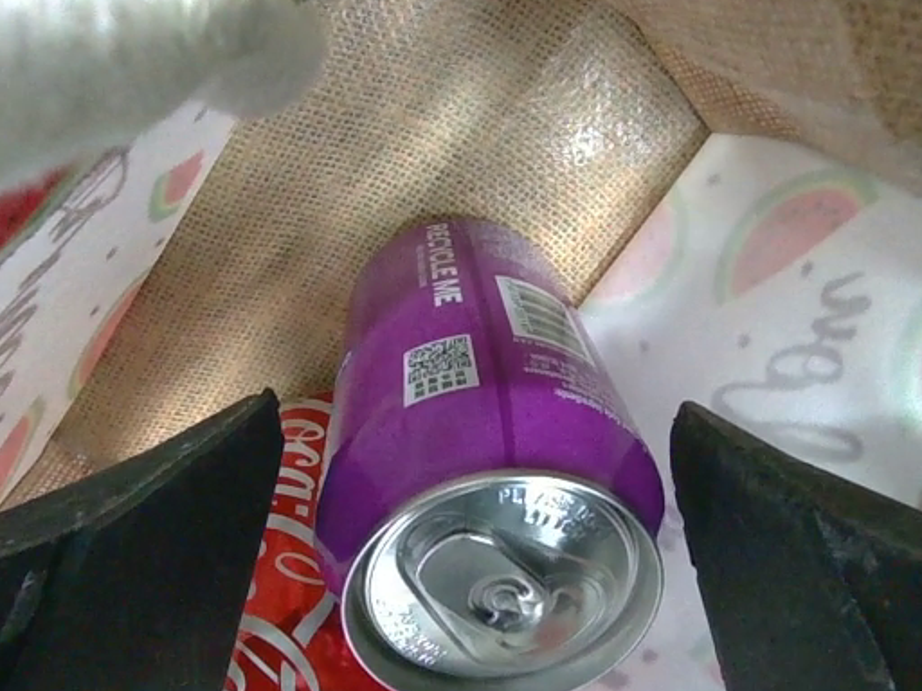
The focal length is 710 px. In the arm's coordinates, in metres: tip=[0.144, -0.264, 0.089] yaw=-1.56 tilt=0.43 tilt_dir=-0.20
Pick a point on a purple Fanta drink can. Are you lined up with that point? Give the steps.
Purple Fanta drink can: pixel (490, 513)
Spot straight below the gripper: (475, 405)
Error right in the image ~ -0.001 m
Error up in the image ~ 0.007 m, ignoring height (the point only appears below the landing spot because of the viewpoint)
Image right, in the arm's axes = (cos(yaw), sin(yaw)) = (cos(-1.56), sin(-1.56)) = (0.011, -1.000)
Image up, in the arm's axes = (-sin(yaw), cos(yaw)) = (1.000, 0.011)
Move = error right * image right + error up * image up = -0.001 * (0.011, -1.000) + 0.007 * (1.000, 0.011) = (0.007, 0.001) m
New position = tip + move = (0.144, -0.264) + (0.007, 0.001) = (0.151, -0.263) m
Distance to move = sqrt(0.007**2 + 0.001**2) = 0.007 m
Lined up (within 0.02 m)? 0.007 < 0.02, so yes
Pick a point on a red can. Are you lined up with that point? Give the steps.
Red can: pixel (294, 666)
Spot straight below the gripper: (475, 405)
Error right in the image ~ -0.036 m
Error up in the image ~ -0.034 m
Image right, in the arm's axes = (cos(yaw), sin(yaw)) = (cos(-1.56), sin(-1.56)) = (0.011, -1.000)
Image up, in the arm's axes = (-sin(yaw), cos(yaw)) = (1.000, 0.011)
Move = error right * image right + error up * image up = -0.036 * (0.011, -1.000) + (-0.034) * (1.000, 0.011) = (-0.034, 0.036) m
New position = tip + move = (0.144, -0.264) + (-0.034, 0.036) = (0.110, -0.228) m
Distance to move = sqrt((-0.034)**2 + 0.036**2) = 0.050 m
Lined up (within 0.02 m)? 0.050 >= 0.02, so no
